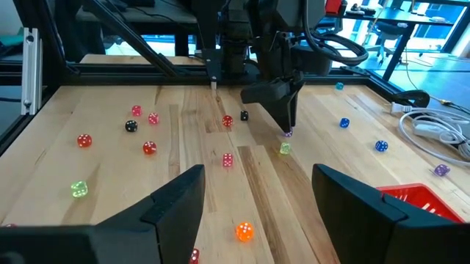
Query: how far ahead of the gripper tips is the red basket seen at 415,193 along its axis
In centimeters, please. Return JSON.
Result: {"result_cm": 12.8}
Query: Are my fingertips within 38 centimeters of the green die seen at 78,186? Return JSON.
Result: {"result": true}
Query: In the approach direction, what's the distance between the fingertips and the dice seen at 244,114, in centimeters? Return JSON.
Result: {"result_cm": 32.0}
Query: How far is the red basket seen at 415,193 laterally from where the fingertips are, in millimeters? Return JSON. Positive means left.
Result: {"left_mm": -187}
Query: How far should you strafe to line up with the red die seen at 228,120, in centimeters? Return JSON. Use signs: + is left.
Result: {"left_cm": 3.2}
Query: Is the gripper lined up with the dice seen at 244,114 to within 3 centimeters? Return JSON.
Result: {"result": false}
